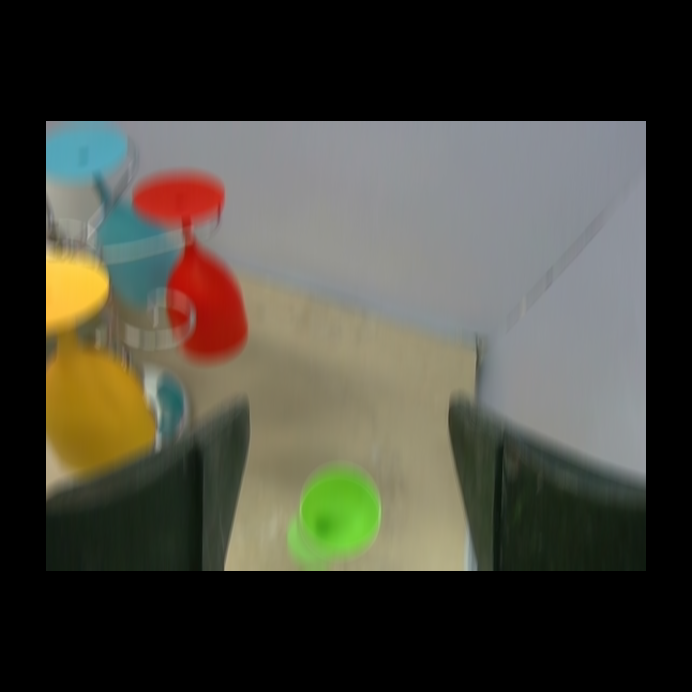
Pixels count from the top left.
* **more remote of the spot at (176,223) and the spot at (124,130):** spot at (124,130)
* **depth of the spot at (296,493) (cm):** 57.8
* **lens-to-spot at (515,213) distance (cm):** 60.0
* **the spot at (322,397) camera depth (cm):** 66.8
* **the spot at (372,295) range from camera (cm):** 78.6
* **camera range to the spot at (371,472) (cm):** 61.8
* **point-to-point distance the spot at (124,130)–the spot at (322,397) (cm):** 48.9
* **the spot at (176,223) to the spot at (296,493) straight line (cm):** 39.2
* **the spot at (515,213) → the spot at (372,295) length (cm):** 28.5
